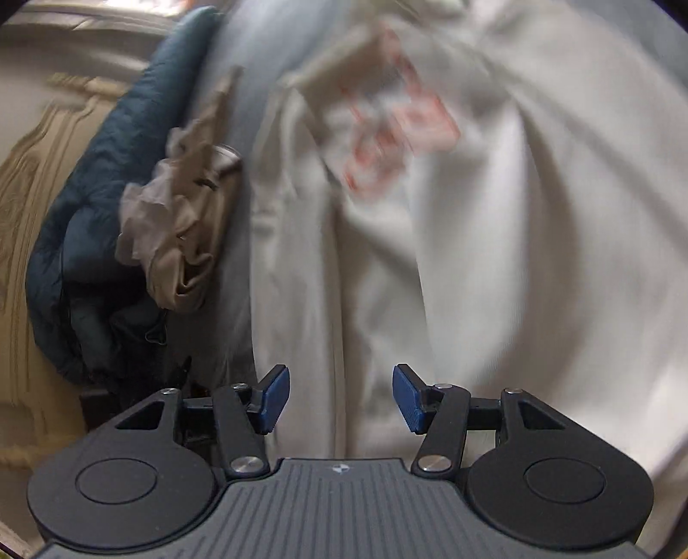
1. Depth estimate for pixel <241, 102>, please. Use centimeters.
about 53.8 centimeters
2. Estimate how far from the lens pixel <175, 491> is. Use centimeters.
about 4.5 centimeters
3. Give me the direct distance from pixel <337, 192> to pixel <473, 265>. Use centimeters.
about 17.4 centimeters
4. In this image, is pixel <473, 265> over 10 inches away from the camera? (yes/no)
no
